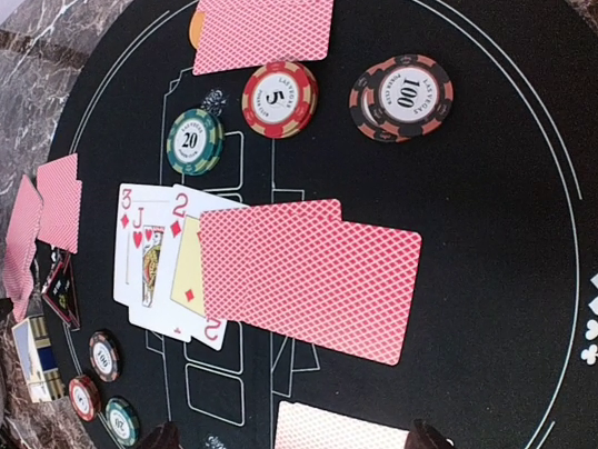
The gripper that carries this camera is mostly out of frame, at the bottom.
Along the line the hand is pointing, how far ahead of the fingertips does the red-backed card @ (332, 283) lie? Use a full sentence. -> Counting only the direction the gripper points, the red-backed card @ (332, 283) is ahead of the jaw tips by 9.7 cm.
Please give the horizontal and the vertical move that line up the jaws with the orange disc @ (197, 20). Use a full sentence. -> The end effector points straight at the orange disc @ (197, 20) after shifting 6.3 cm to the left and 13.4 cm up.
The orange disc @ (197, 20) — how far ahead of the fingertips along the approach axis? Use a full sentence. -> The forward distance from the fingertips along the approach axis to the orange disc @ (197, 20) is 19.5 cm.
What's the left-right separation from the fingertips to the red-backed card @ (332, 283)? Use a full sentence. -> The arm's lateral step to align the jaws with the red-backed card @ (332, 283) is 1.9 cm to the right.
